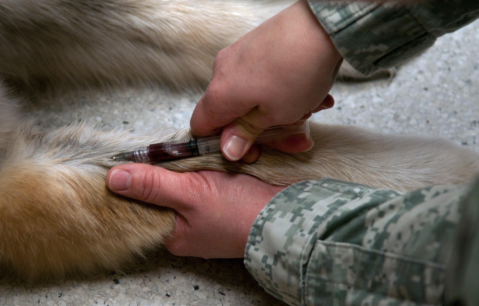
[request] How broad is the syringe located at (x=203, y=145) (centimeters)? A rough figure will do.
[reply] 1 cm
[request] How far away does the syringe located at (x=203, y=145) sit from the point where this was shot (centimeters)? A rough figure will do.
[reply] 32 cm
